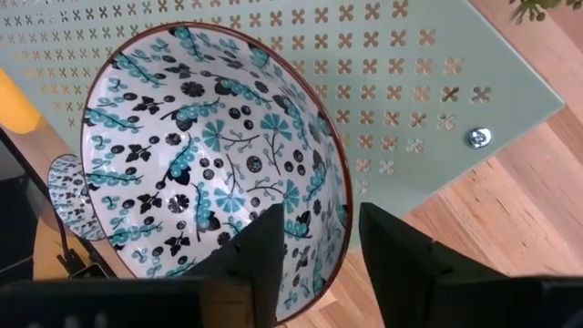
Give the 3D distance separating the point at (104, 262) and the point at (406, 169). Roughly 53.4 centimetres.
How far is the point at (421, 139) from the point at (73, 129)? Roughly 22.7 centimetres.
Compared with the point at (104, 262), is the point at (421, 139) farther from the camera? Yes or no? No.
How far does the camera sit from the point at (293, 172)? Roughly 13.9 centimetres.
